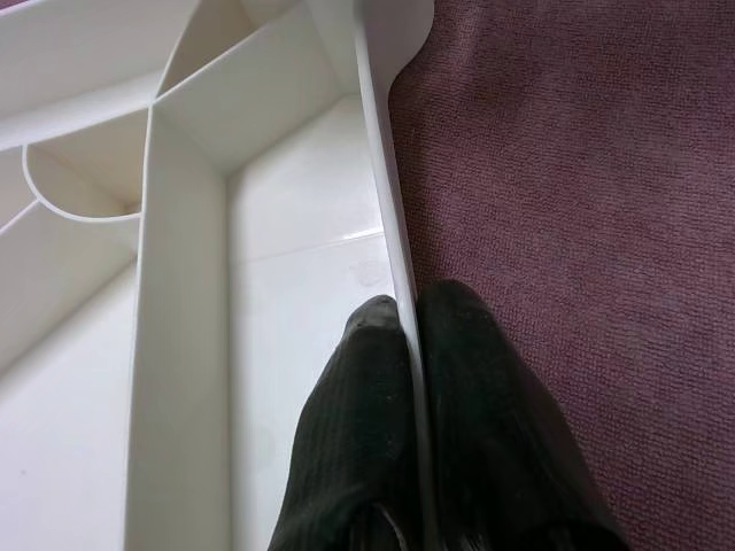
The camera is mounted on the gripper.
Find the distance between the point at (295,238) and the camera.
14.4 centimetres.

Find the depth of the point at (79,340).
16.1 centimetres.

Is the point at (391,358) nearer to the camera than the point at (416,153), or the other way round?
The point at (391,358).

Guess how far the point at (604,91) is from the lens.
12.6 centimetres.

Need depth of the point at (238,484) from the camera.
11.9 centimetres.

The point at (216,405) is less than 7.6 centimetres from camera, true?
No.

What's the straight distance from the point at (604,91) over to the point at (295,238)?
9.8 centimetres.

